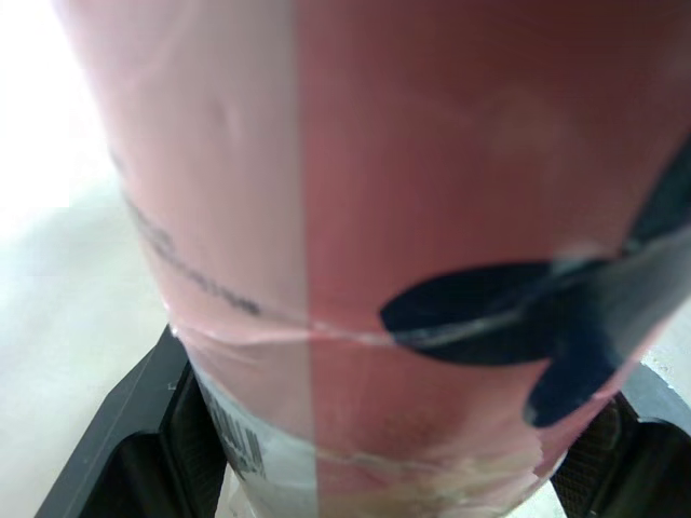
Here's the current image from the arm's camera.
Measured in 3D, the distance from the pink wall @ (377, 248) to the point at (16, 289) is 12.2 cm.
A straight line from the point at (181, 440) to the point at (149, 132) would be 4.4 cm long.
The camera's distance to the pink wall @ (377, 248) comes out to 4.8 cm.
